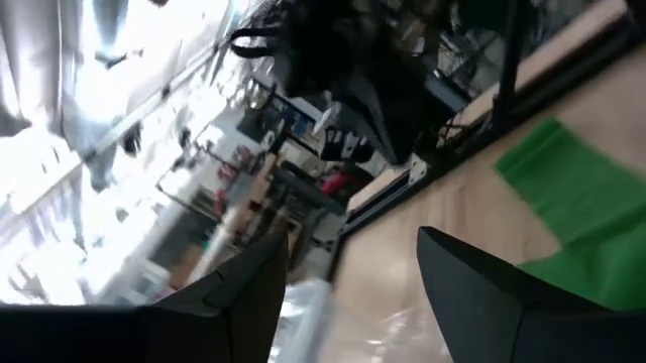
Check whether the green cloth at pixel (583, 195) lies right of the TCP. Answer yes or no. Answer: Yes.
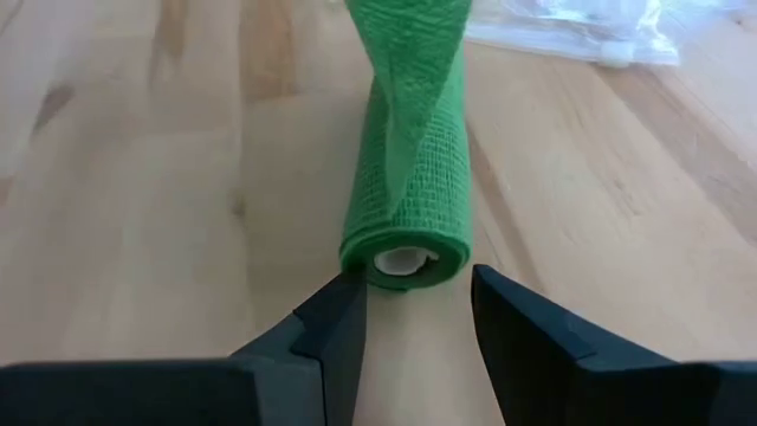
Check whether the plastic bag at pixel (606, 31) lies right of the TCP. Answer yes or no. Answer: Yes.
